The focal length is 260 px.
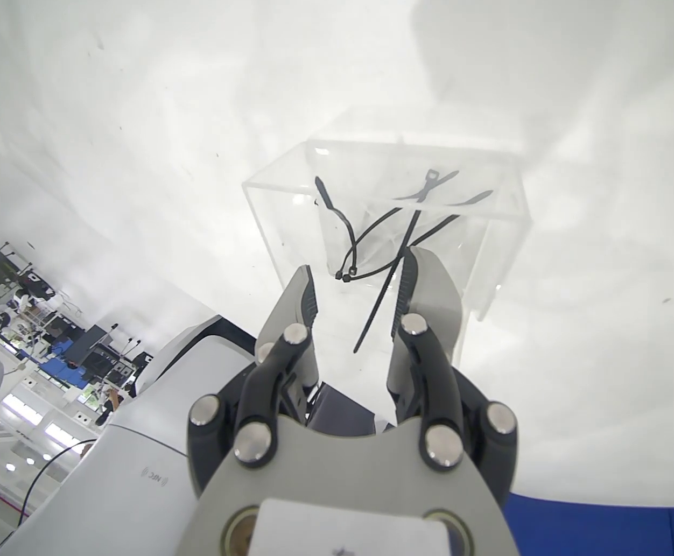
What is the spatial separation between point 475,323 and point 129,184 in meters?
0.27

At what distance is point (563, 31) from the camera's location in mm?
57

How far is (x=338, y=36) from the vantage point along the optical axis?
7.9cm

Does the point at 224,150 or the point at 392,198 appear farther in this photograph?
the point at 224,150

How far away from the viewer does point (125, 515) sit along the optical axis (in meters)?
0.33

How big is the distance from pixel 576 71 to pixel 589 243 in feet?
0.20

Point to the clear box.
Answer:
[272,211]

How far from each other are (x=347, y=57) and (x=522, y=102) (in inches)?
2.30

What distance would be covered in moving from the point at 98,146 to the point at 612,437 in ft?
1.45

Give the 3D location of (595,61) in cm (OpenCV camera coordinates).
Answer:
(7.0, -5.9, 5.8)

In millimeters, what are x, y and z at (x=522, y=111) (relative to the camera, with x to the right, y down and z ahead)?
(59, -52, 74)

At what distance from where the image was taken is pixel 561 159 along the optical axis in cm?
7.8

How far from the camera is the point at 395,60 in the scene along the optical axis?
7.8 centimetres

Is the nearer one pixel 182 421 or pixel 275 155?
pixel 275 155

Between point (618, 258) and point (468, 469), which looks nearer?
point (468, 469)

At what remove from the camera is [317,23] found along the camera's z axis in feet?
0.26

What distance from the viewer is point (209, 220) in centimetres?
18.5

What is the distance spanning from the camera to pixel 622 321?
0.11 meters
